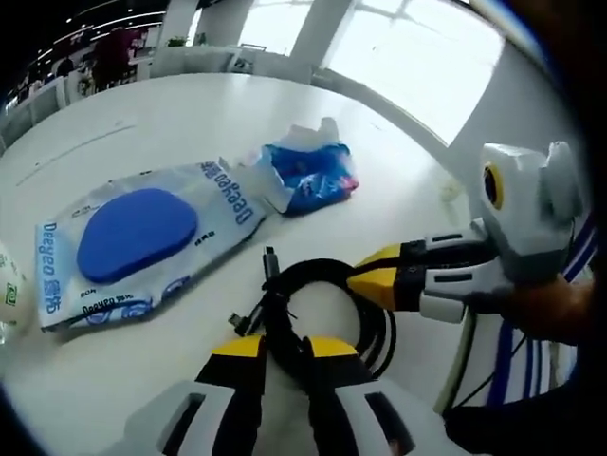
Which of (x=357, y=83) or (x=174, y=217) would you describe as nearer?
(x=174, y=217)

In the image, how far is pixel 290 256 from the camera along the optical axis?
170 mm

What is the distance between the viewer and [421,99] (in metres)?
1.23

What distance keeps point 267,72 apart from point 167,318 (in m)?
1.60

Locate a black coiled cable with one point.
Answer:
[327,285]

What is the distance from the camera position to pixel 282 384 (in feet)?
0.36

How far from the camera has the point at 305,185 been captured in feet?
0.65

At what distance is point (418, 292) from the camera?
4.30 inches

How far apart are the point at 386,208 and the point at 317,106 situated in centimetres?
35.5

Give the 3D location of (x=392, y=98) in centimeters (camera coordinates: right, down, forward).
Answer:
(93.2, -139.0, 145.1)

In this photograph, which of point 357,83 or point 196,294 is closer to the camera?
point 196,294

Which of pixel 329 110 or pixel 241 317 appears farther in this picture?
pixel 329 110

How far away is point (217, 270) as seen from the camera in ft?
0.47

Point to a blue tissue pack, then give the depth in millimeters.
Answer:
(312, 176), 211 millimeters

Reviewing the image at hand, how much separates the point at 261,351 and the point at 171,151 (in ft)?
0.81

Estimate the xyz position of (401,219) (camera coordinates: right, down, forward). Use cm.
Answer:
(14.5, -2.8, 25.3)

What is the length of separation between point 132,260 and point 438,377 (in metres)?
0.31

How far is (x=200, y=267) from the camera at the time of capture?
13.7 centimetres

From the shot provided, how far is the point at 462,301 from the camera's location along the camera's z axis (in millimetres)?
84
